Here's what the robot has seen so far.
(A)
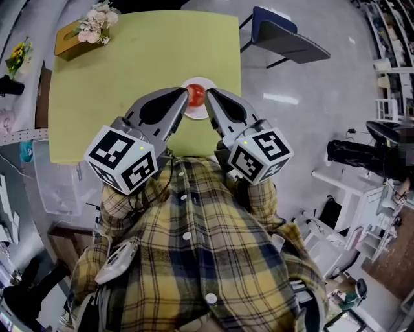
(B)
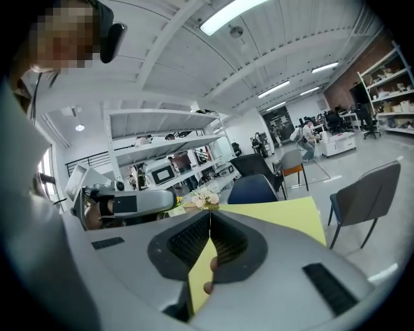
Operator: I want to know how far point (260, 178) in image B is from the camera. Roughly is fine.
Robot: 771 mm
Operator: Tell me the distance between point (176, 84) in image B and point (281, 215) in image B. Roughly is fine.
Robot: 2739 mm
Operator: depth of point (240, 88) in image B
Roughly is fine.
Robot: 2820 mm
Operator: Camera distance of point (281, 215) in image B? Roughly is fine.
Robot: 341 mm
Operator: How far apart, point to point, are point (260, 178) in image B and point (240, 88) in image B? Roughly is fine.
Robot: 3418 mm
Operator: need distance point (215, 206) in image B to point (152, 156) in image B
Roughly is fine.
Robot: 1243 mm
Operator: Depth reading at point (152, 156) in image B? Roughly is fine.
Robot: 1352 mm
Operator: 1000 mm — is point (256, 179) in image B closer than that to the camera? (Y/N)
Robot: Y
